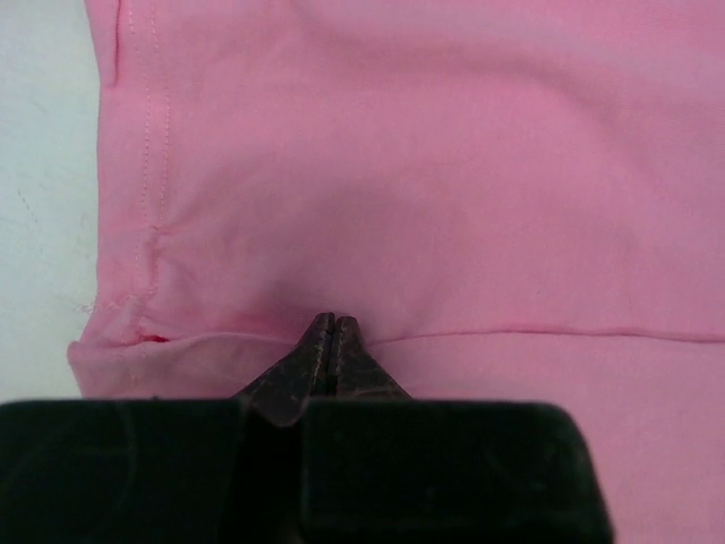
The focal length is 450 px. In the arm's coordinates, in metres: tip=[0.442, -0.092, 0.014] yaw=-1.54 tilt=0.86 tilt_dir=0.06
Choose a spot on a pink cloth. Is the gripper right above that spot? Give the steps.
Pink cloth: at (482, 178)
Spot straight below the gripper: (338, 325)
Error right in the image ≈ 0.048 m
Error up in the image ≈ 0.049 m
Image right, in the arm's axes = (cos(yaw), sin(yaw)) = (cos(-1.54), sin(-1.54)) = (0.031, -1.000)
Image up, in the arm's axes = (-sin(yaw), cos(yaw)) = (1.000, 0.031)
Move = error right × image right + error up × image up = 0.048 × (0.031, -1.000) + 0.049 × (1.000, 0.031) = (0.050, -0.046) m
New position = tip + move = (0.442, -0.092) + (0.050, -0.046) = (0.492, -0.138) m
Length of the move = √(0.050² + (-0.046)²) = 0.068 m
Lined up (within 0.02 m)? 0.068 ≥ 0.02, so no
